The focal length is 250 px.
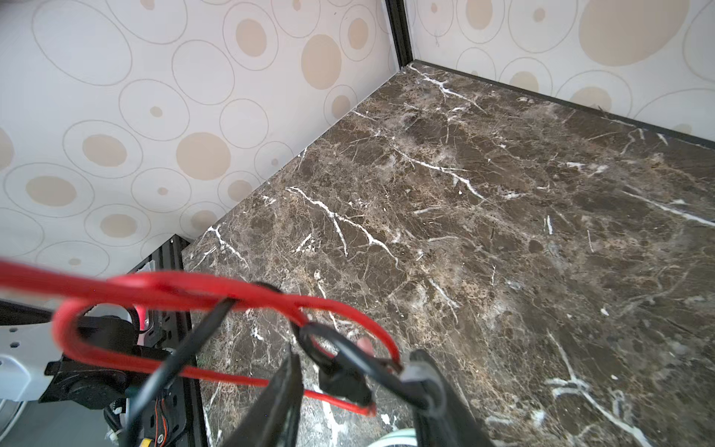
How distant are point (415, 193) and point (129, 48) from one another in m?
0.522

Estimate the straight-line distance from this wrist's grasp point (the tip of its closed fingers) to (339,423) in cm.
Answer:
25.9

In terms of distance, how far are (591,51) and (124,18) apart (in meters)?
0.715

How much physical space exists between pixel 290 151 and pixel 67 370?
1.727 ft

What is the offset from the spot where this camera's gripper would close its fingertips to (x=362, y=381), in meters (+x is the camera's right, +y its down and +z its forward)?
(0.004, 0.017, 0.019)

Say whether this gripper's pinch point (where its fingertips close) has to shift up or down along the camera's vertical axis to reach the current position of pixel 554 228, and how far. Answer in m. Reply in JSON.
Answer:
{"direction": "up", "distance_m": 0.041}

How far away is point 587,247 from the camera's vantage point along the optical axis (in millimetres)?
292

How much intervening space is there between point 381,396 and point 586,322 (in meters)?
0.229

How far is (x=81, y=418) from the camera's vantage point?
1.382 feet

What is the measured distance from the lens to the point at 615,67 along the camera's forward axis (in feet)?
1.179

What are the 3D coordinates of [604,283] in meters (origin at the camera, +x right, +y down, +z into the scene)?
(0.266, 0.063, 0.269)

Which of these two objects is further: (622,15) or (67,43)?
(67,43)

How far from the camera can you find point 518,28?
1.407 feet

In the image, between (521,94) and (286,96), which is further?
(286,96)

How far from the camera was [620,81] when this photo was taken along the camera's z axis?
1.192 feet

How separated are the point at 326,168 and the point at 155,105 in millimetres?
332

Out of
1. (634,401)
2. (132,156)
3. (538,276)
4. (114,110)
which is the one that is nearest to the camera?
(634,401)

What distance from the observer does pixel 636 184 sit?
307 millimetres

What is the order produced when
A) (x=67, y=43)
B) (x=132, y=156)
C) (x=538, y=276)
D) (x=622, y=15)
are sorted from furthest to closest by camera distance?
(x=132, y=156) → (x=67, y=43) → (x=622, y=15) → (x=538, y=276)

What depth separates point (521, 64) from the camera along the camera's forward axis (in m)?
0.460

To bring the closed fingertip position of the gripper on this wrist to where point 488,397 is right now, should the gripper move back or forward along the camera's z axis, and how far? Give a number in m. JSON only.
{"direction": "forward", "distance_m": 0.161}

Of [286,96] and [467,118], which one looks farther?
[286,96]

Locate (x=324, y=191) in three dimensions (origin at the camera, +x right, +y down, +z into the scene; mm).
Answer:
(-64, -55, 501)

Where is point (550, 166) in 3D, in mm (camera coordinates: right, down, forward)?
(278, -72, 359)

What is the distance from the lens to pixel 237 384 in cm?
35.9

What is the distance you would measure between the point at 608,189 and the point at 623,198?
0.018m

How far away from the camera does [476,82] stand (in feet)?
1.666
